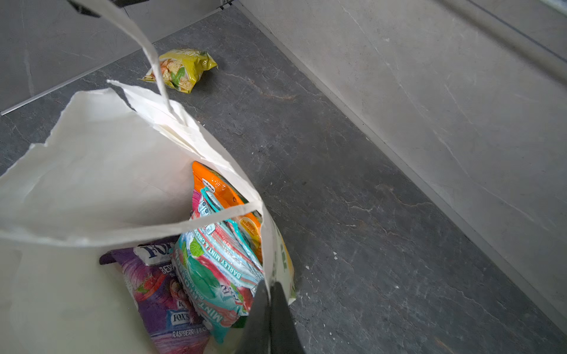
Input: The spot at (x=496, y=42) is how far from the camera, in cm? Leave out the unit.
Output: 22.4
Input: How far away does the spot at (x=325, y=228) sit from the point where this was shot, in cm? Leave out the unit.
Output: 35.3
Input: Verify: the spot at (x=435, y=99) has smaller depth from the camera than the spot at (x=239, y=138). (yes/no)
Output: yes
Input: Measure the spot at (x=325, y=228) to the spot at (x=379, y=144), straight line. Measure in cm. Leave out the unit.
Output: 20.5
Input: Compute the norm of the vector from the spot at (x=294, y=11) to the spot at (x=239, y=138). Measure in cm. Leave out the unit.
Output: 29.2
Input: In this picture, how far from the camera is the spot at (x=379, y=144), in cm? Leave out the unit.
Output: 41.1
Input: What is the distance between the spot at (x=496, y=42) and the spot at (x=435, y=99), measured point to point, in cm? Leave out the unit.
Output: 8.5
Input: From the camera, how far is the spot at (x=266, y=151), in cm? Leave out the unit.
Output: 40.1
